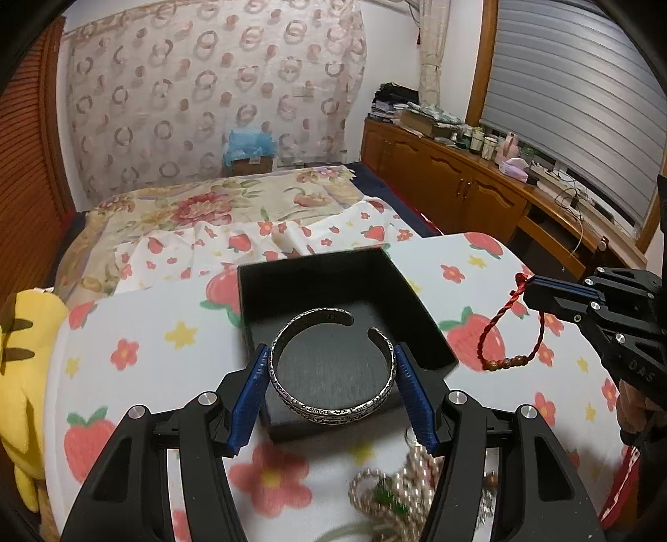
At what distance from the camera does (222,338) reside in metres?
0.209

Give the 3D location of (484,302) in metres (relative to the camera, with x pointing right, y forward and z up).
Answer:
(0.187, 0.278, -0.023)

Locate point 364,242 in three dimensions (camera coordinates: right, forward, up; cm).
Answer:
(9.9, 78.9, 12.7)

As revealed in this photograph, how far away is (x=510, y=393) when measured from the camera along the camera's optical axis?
0.190m

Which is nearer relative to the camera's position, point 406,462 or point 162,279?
point 406,462

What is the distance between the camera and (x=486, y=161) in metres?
1.239

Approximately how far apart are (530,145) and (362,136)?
141.3cm

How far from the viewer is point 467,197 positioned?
4.161ft

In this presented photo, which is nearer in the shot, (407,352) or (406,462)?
(407,352)

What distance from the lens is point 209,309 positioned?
229 mm

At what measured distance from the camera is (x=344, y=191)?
1138mm

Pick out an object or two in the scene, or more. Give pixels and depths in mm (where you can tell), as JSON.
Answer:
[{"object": "red bracelet", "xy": [492, 321]}, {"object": "yellow plush toy", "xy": [25, 333]}, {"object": "silver bead chain", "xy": [391, 487]}, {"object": "silver open cuff bangle", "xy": [333, 415]}, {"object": "strawberry-print cloth", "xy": [158, 342], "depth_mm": 193}, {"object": "open black box", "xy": [316, 270], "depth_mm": 221}]

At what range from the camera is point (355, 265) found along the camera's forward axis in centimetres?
23.1

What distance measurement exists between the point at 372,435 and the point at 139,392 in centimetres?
19.3

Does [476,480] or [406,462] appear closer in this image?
[476,480]

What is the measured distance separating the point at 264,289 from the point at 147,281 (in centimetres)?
56.7

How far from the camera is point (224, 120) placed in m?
1.466

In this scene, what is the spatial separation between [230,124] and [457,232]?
1.737 m
